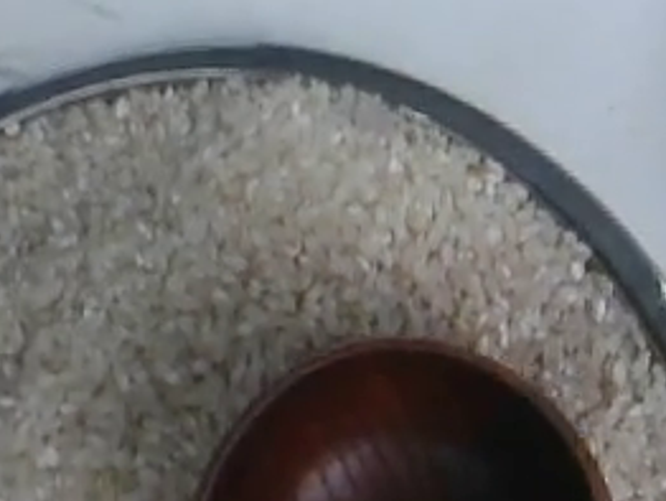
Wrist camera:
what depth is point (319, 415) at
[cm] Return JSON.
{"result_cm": 24.6}
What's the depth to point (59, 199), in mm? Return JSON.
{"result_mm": 281}
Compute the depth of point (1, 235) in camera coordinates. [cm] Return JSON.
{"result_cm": 27.9}
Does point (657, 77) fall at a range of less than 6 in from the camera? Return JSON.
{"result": false}
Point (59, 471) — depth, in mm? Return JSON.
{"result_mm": 264}
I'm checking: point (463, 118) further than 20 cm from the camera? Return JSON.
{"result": true}
